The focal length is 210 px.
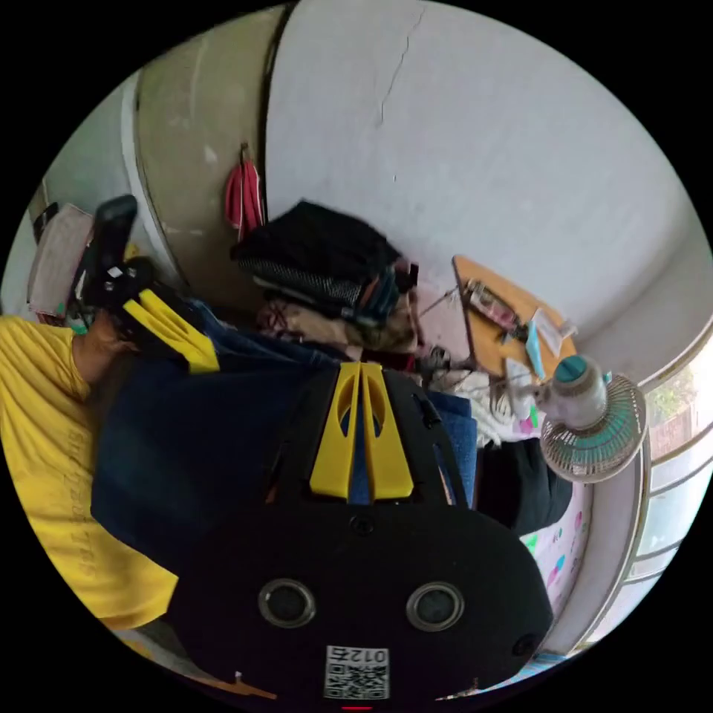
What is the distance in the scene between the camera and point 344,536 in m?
0.042

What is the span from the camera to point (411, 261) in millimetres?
996

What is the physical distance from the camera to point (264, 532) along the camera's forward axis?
4.1 cm

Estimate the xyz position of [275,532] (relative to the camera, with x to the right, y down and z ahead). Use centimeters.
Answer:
(-2.1, 4.3, 4.1)

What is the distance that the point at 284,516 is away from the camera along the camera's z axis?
0.149 feet

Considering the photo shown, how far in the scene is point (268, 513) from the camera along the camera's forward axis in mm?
46

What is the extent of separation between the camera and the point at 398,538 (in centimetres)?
4.1

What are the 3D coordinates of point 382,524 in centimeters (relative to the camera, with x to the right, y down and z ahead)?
(0.7, 4.1, 4.4)

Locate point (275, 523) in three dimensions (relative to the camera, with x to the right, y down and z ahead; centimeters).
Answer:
(-2.1, 4.2, 4.3)

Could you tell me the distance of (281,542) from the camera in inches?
1.54

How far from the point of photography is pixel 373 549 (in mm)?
39

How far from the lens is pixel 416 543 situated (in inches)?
1.56
